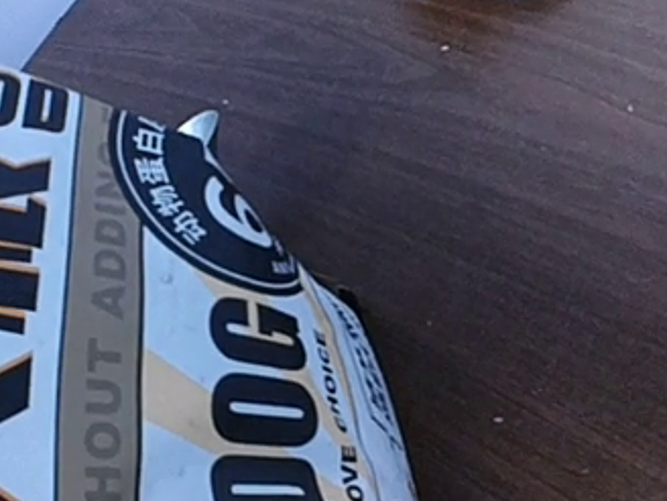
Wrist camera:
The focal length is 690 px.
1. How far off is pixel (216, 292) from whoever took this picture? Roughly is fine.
16 cm
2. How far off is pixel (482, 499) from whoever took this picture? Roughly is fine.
26 cm
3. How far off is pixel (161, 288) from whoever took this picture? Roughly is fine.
15 cm
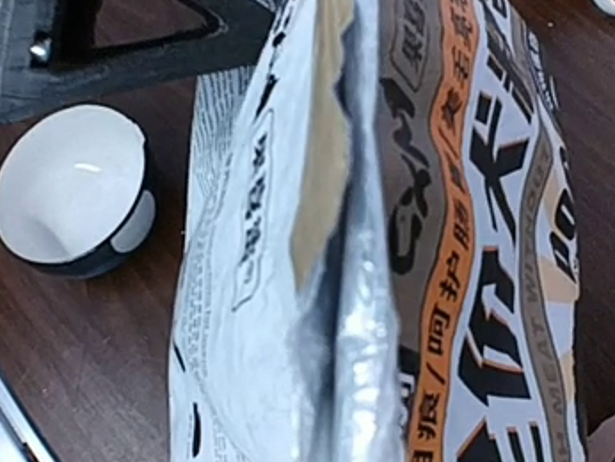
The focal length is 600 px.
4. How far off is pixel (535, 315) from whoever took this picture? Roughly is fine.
17 cm
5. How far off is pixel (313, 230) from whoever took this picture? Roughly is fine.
9 cm
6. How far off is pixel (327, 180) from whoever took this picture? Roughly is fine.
9 cm
